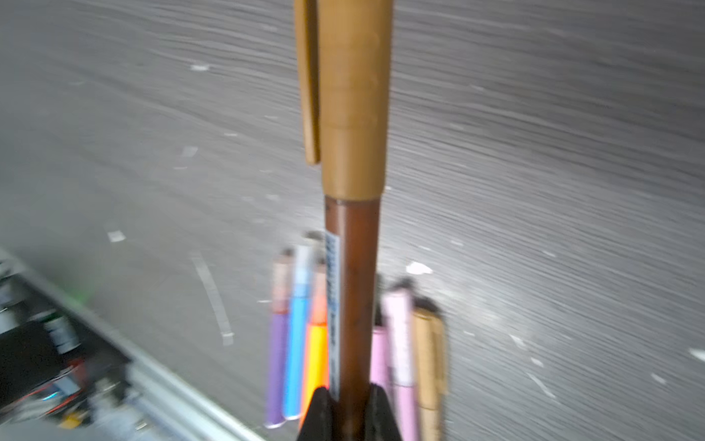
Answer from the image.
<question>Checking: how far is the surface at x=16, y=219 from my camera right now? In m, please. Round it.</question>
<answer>0.40 meters.</answer>
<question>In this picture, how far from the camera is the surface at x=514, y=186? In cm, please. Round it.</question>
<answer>17 centimeters.</answer>
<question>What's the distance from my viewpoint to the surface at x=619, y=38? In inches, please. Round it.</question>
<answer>6 inches.</answer>
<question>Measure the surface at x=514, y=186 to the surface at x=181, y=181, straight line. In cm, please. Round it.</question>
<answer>24 centimeters.</answer>
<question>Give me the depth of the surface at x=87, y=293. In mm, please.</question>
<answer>371 millimeters.</answer>
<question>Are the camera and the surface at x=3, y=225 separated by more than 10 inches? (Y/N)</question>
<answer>Y.</answer>
